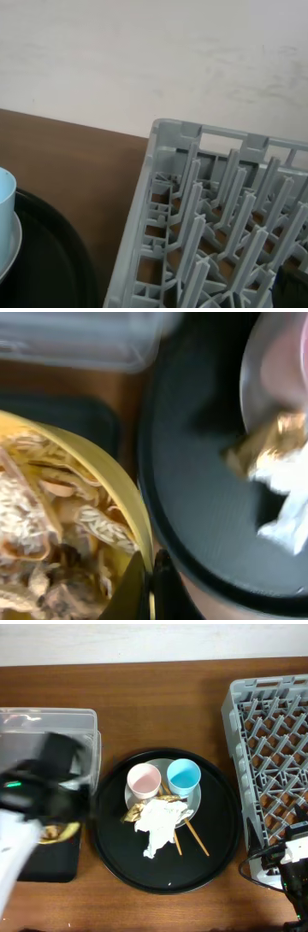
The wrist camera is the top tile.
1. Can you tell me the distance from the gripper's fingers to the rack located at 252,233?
~22 cm.
